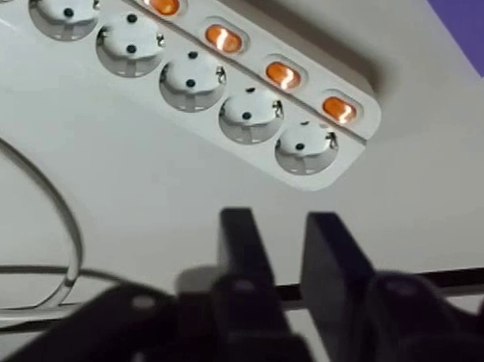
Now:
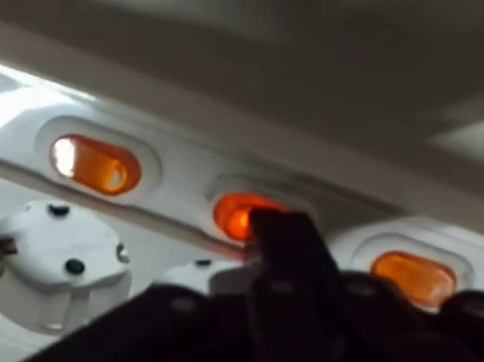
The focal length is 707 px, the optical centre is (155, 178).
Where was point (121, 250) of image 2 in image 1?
[95, 4]
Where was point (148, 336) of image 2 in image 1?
on the gripper
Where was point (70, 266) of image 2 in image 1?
[66, 11]
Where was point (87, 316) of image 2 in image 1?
[72, 36]
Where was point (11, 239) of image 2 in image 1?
out of view
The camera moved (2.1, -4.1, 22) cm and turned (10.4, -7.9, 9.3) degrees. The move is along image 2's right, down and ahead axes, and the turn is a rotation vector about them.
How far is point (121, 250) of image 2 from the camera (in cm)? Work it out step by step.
Match in image 1: (95, 4)
Lens distortion: small
With the camera's turn undone = (95, 4) rotated by (-10.4, 7.9, -9.3) degrees = (177, 139)
Disparity in y = 139 - 250 = -111 px
Pixels from centre = 139 - 178 = -39 px
Depth = (focal length * move down - pixels from centre * move ahead) / disparity = (707 * (-4.1) - (-39) * 22) / (-111) = (-2898.7 - (-858)) / (-111) = -2040.7 / (-111) = 18.4 cm
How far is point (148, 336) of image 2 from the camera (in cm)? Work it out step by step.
Match in image 1: it moves with the camera, so can't triangulate
Depth by eye: about 11.1 cm
